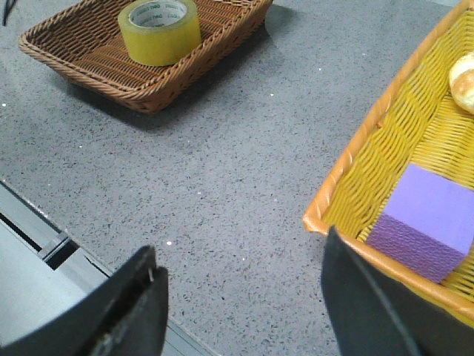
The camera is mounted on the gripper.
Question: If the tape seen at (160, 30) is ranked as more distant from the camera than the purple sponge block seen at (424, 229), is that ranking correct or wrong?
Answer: correct

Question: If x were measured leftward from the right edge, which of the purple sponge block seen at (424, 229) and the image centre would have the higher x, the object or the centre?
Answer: the centre

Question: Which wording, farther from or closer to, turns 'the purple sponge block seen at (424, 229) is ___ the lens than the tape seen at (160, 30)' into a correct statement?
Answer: closer to

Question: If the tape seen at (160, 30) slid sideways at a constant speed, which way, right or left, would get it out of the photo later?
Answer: right

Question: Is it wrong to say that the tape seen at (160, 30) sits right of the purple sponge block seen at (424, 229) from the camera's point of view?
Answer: yes

